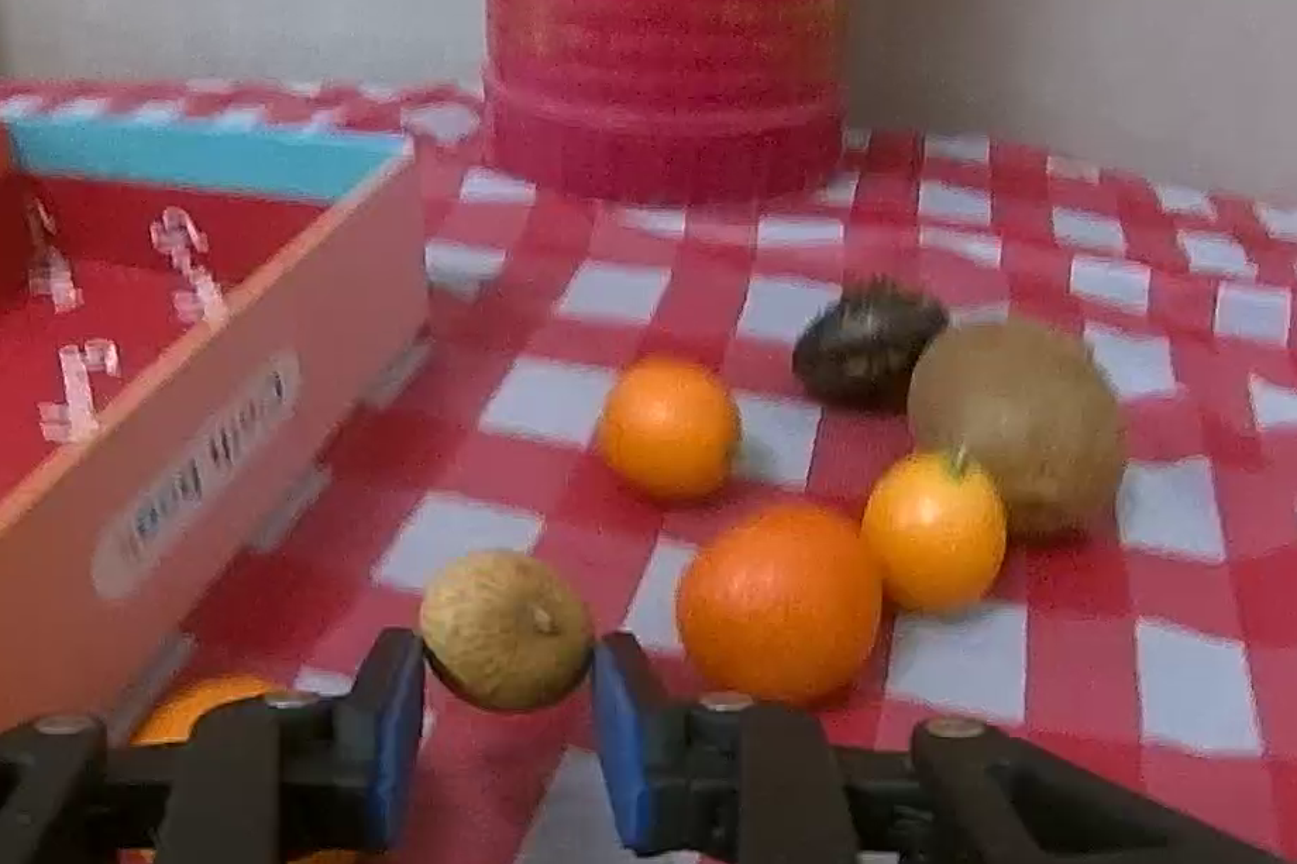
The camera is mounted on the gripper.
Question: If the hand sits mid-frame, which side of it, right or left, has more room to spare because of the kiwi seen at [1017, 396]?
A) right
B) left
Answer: B

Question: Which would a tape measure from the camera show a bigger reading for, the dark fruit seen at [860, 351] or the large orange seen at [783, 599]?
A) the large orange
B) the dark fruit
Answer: B

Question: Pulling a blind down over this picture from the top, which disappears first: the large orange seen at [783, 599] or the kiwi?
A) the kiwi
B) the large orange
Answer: A

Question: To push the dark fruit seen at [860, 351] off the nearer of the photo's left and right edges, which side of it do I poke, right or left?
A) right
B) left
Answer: B

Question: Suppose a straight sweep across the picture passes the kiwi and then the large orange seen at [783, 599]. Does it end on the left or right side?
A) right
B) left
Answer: B

